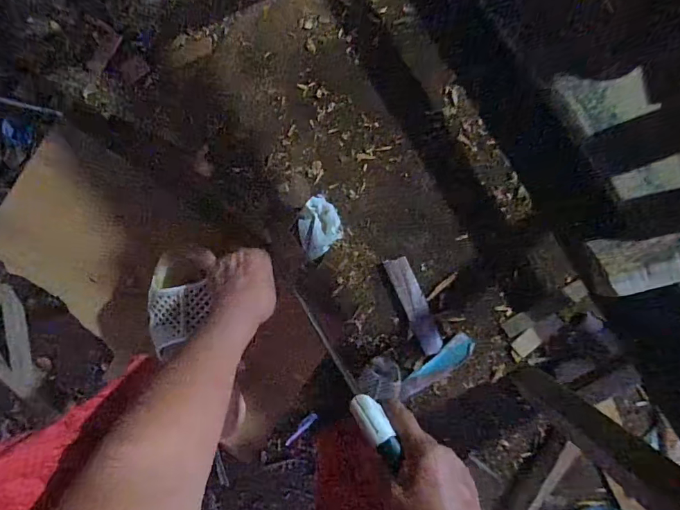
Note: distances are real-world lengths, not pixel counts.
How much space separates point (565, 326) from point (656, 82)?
2.515ft

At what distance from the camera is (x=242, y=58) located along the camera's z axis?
1015mm

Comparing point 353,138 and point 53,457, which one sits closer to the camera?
point 53,457

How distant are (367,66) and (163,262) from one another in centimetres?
71.4

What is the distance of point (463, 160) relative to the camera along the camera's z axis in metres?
0.976

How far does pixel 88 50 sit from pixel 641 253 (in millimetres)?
1272

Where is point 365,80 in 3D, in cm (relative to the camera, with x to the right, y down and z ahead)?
(5.7, -40.4, 99.9)

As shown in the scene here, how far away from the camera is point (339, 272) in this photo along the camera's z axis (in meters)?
1.015

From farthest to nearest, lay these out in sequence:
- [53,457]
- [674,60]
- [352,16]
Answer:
1. [352,16]
2. [674,60]
3. [53,457]

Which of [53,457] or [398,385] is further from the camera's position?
[398,385]

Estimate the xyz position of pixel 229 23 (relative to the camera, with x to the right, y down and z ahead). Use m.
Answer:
(-0.269, -0.562, 1.023)

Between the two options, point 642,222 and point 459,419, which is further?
point 459,419

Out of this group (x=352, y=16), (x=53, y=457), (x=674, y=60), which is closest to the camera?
(x=53, y=457)

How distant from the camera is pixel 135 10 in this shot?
1063 mm

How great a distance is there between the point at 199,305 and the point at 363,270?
1.858ft

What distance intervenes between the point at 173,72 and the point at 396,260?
28.36 inches

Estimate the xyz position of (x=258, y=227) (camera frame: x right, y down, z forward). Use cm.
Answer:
(-19.8, -6.6, 101.7)

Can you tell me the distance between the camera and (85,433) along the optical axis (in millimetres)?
285

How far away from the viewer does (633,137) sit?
0.319 meters

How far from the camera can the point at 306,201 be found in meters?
1.005

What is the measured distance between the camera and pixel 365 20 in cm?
99.1

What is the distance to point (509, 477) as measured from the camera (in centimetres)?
104.3

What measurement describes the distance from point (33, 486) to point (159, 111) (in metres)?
0.986
